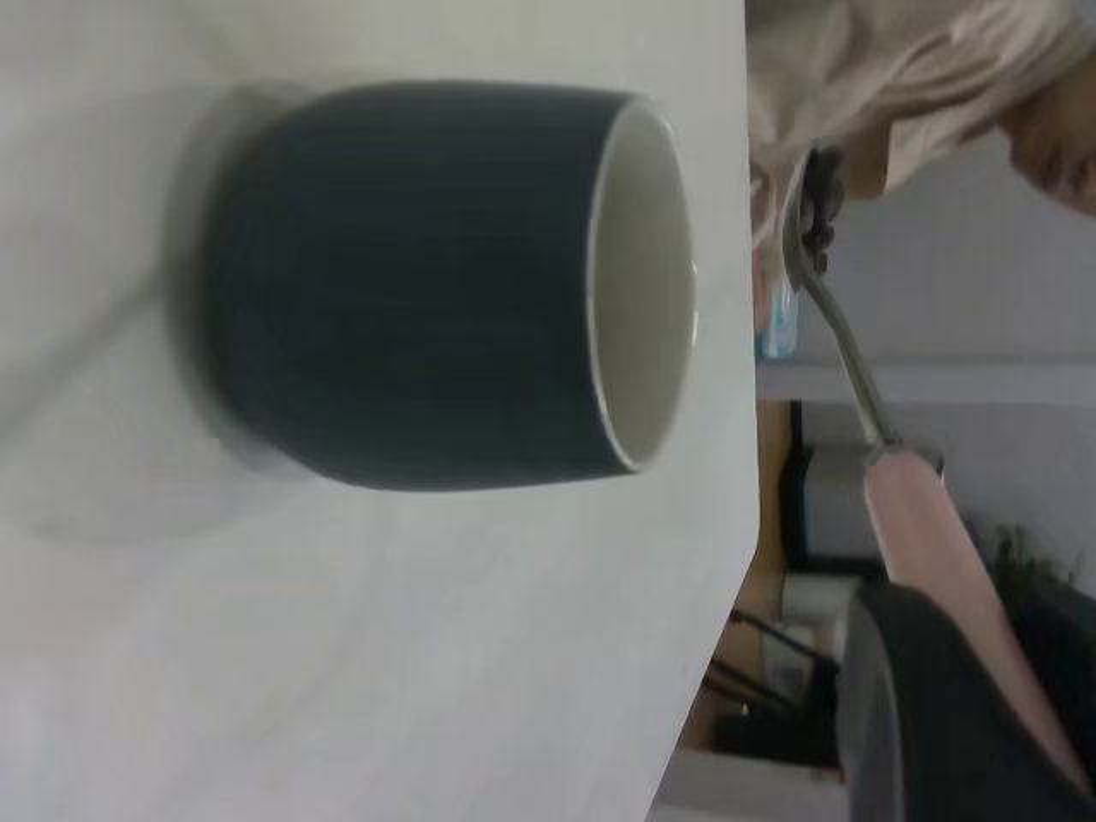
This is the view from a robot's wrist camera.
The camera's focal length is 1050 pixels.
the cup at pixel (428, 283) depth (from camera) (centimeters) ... 19.4
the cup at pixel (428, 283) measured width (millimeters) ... 113
